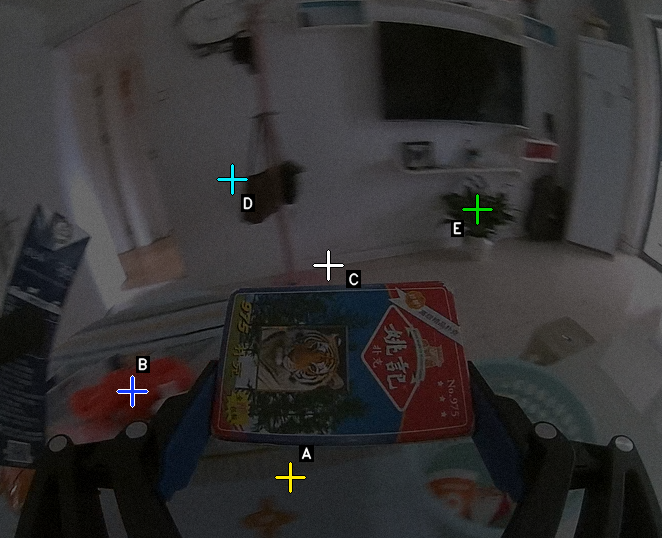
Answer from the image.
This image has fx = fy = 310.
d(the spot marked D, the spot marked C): 2.6 ft
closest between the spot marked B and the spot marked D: the spot marked B
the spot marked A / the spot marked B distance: 0.5 ft
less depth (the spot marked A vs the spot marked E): the spot marked A
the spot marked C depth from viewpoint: 6.6 ft
